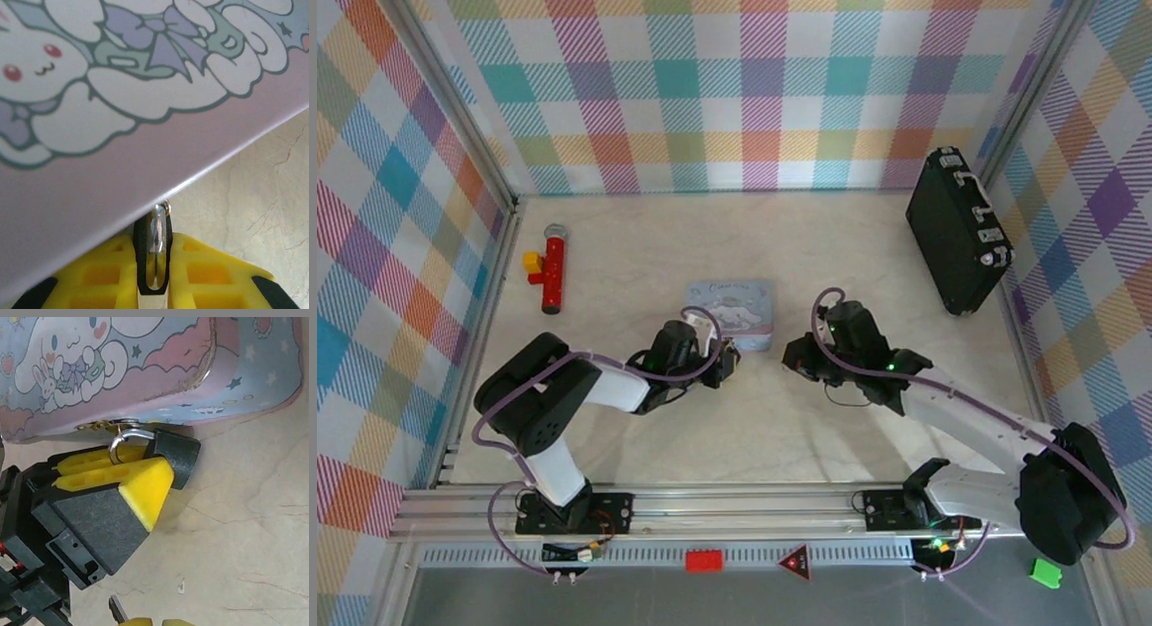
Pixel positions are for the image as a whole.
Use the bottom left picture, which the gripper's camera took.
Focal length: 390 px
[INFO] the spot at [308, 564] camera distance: 18.6 centimeters.
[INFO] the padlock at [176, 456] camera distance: 22.4 centimeters.
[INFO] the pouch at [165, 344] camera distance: 15.1 centimeters.
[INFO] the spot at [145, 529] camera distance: 21.4 centimeters.
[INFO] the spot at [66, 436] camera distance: 22.6 centimeters.
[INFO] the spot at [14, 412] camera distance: 24.5 centimeters.
